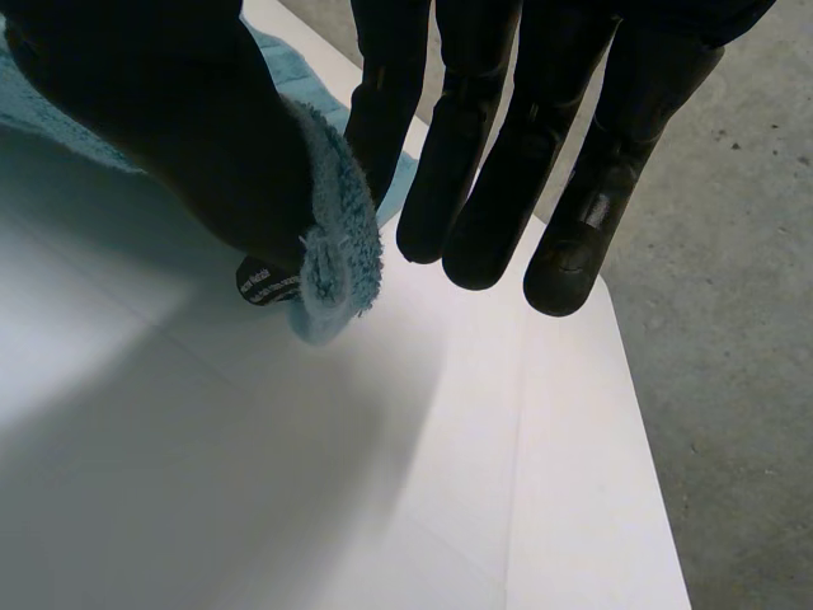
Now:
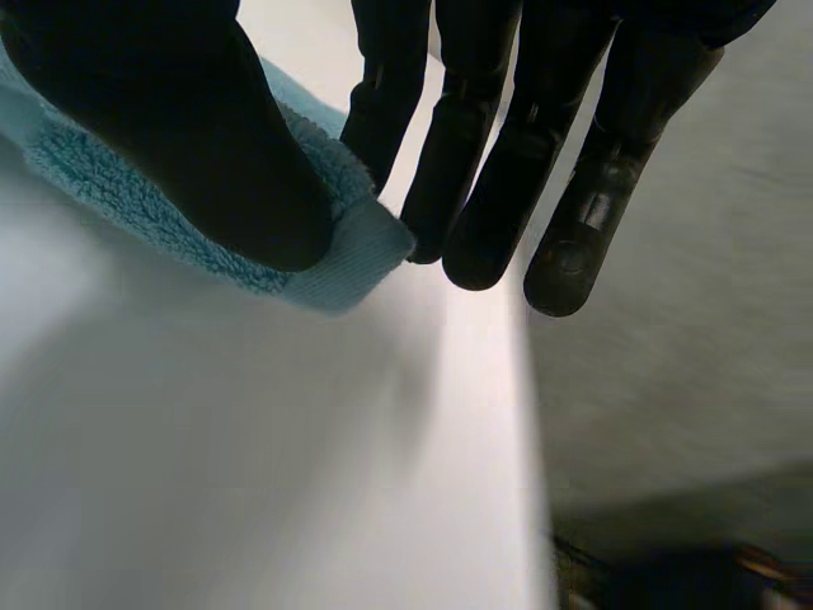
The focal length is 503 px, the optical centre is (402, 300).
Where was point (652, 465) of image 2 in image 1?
out of view
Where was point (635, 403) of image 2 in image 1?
[738, 567]
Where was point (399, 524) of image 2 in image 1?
out of view
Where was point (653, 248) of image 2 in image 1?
[756, 408]
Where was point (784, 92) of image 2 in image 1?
out of view
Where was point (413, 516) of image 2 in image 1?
out of view
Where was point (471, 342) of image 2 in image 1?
[642, 544]
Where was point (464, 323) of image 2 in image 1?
[633, 523]
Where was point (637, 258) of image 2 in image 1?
[739, 416]
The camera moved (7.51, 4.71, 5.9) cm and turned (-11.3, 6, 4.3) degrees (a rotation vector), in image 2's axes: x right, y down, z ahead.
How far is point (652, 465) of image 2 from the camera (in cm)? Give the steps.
In image 1: out of view, so can't triangulate
Depth by eye ≈ 93.5 cm
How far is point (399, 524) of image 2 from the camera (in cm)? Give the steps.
In image 1: out of view, so can't triangulate
Depth by eye ≈ 15.9 cm
